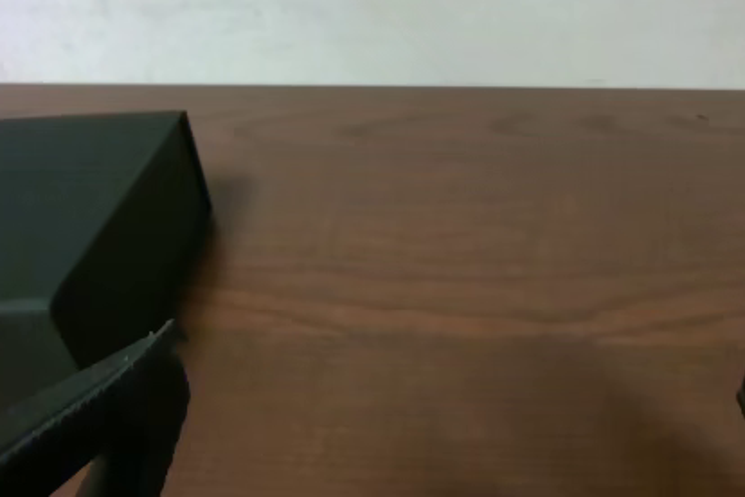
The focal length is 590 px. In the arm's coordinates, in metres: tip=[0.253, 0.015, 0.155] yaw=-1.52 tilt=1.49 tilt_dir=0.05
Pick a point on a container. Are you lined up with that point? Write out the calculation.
Container: at (22, 238)
Where the gripper would land, going straight down: below the picture
Offset right in the picture ≈ -0.206 m
Offset up in the picture ≈ 0.151 m
Picture right, in the arm's axes = (cos(yaw), sin(yaw)) = (cos(-1.52), sin(-1.52)) = (0.051, -0.999)
Picture up, in the arm's axes = (-sin(yaw), cos(yaw)) = (0.999, 0.051)
Move = offset right · picture right + offset up · picture up = -0.206 · (0.051, -0.999) + 0.151 · (0.999, 0.051) = (0.140, 0.213) m
New position = tip + move = (0.253, 0.015) + (0.140, 0.213) = (0.393, 0.228) m
Length of the move = √(0.140² + 0.213²) = 0.255 m
Lined up (within 0.02 m)? 0.255 ≥ 0.02, so no
